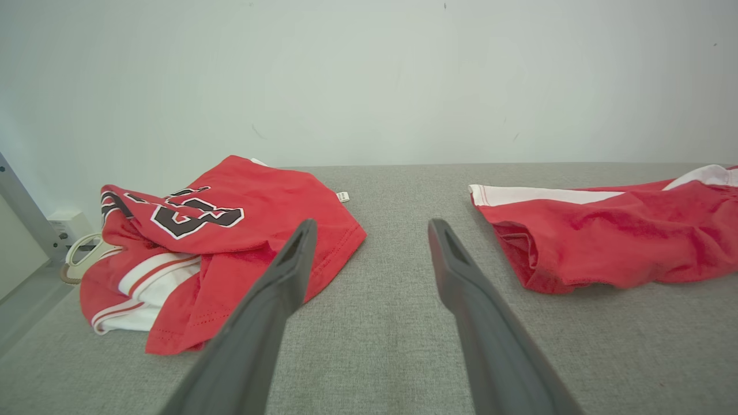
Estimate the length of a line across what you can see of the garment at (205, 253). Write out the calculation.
Physical size ≈ 24.5 cm
Endpoints: (81, 283), (353, 218)
Size in the image = √((353 - 81)² + (283 - 218)²) = 280 px
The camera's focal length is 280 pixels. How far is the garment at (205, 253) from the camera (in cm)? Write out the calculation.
Depth = focal length × physical size / size in the image = 280 × 24.5 / 280 = 24.5 cm
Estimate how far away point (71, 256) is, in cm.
58.9
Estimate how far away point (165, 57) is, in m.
0.545
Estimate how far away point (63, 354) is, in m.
0.197
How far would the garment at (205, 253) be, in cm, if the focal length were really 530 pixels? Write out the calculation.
Depth = focal length × physical size / size in the image = 530 × 24.5 / 280 = 46.4 cm
